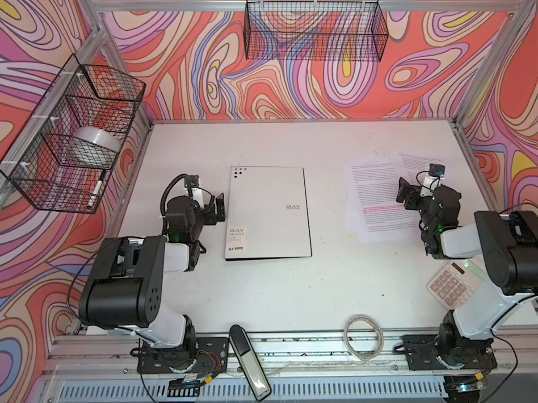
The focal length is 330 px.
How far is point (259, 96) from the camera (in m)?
1.202
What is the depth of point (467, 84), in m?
1.173
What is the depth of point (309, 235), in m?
0.938
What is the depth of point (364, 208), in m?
1.002
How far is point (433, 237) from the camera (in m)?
0.764
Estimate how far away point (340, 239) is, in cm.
92.9
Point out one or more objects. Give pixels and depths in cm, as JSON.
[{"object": "white black lever arch folder", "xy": [267, 211], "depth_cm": 99.6}, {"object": "white pink calculator", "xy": [459, 279], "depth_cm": 83.9}]
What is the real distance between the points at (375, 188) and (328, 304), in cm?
38.9
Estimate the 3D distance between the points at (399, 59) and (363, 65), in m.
0.119
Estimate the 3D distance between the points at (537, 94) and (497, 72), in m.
0.213
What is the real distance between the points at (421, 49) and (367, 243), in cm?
64.6
